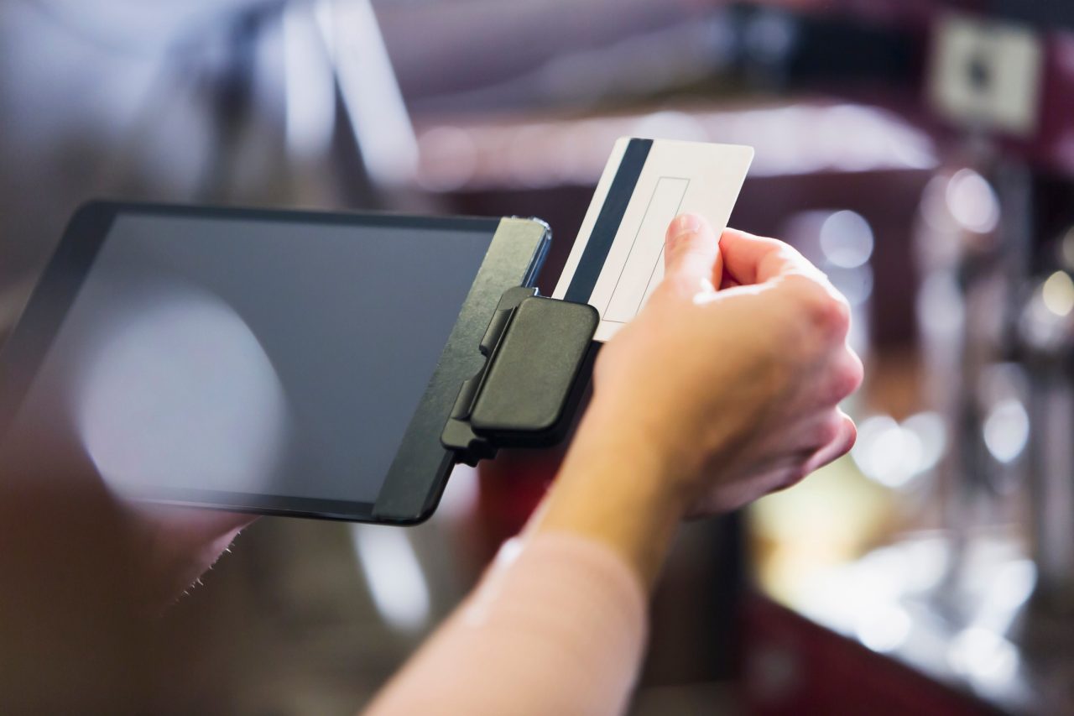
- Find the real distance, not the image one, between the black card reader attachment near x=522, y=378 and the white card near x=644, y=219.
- 7.1 cm
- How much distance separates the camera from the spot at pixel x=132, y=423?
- 56.6 cm
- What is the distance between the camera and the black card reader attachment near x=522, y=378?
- 50.1 cm
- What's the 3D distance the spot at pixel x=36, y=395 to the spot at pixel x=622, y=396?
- 23.1 cm
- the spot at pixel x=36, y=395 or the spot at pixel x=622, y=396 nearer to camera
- The spot at pixel x=622, y=396
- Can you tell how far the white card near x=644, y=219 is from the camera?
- 52.5 cm
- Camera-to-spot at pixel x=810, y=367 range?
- 49.4 cm
